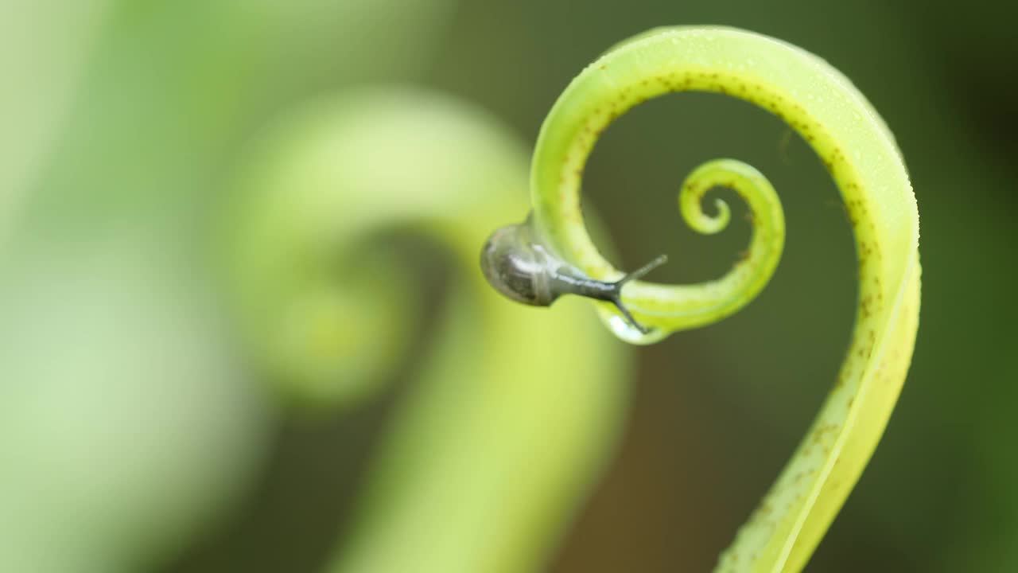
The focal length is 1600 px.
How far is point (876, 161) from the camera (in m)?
0.09
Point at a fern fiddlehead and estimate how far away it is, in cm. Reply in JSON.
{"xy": [720, 297], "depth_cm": 9.3}
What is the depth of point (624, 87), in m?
0.09
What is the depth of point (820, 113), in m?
0.09
